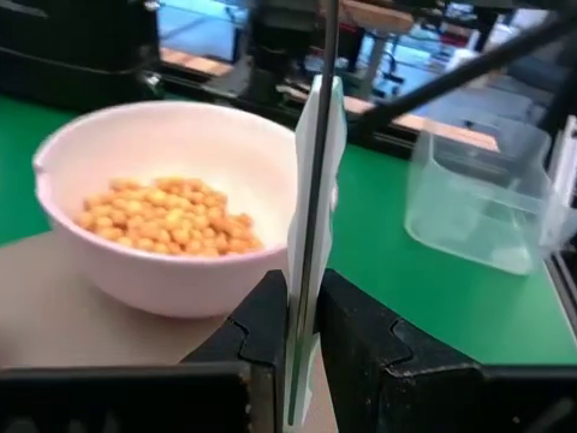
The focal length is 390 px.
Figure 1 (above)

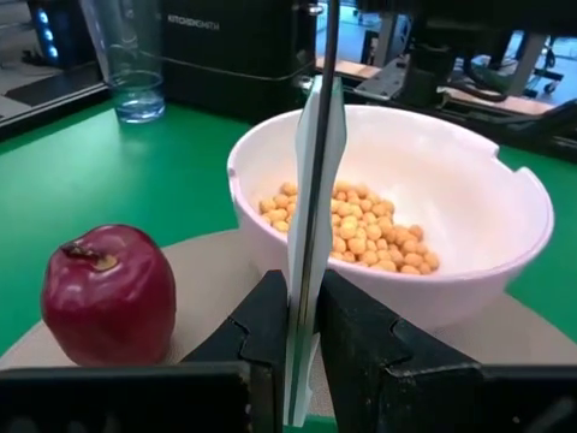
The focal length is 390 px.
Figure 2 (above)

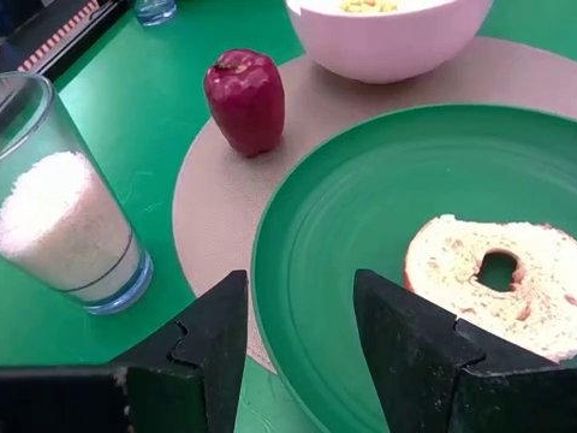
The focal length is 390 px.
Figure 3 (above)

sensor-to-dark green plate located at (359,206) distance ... 277 millimetres
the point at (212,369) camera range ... 64 millimetres
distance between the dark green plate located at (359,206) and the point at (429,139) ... 75 millimetres
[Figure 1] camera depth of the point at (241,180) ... 326 millimetres
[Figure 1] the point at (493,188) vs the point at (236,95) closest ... the point at (493,188)
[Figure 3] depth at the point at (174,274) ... 284 millimetres
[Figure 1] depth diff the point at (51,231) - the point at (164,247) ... 54 millimetres
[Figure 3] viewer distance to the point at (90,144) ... 398 millimetres
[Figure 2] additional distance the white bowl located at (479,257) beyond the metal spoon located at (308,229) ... 159 millimetres
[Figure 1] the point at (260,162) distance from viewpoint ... 319 millimetres
